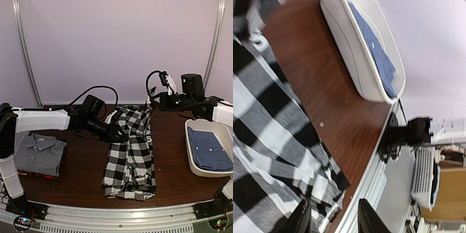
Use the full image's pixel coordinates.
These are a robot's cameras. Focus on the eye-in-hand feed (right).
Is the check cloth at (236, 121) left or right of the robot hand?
Left

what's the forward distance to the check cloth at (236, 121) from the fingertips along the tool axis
Around 3.5 inches

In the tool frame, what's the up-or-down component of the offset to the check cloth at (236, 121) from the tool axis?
Up: 0.7 inches

